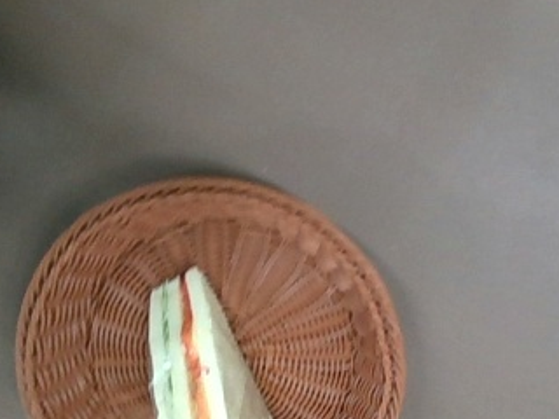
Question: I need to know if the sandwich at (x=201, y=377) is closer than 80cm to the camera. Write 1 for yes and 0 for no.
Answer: 1

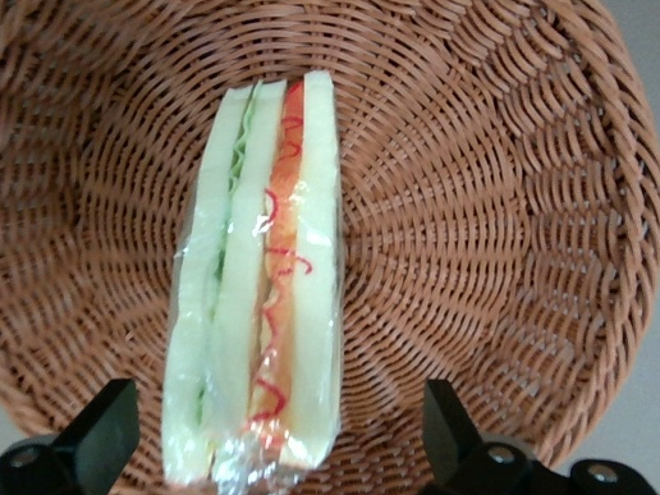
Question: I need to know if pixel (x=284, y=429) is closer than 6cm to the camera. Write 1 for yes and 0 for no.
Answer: 0

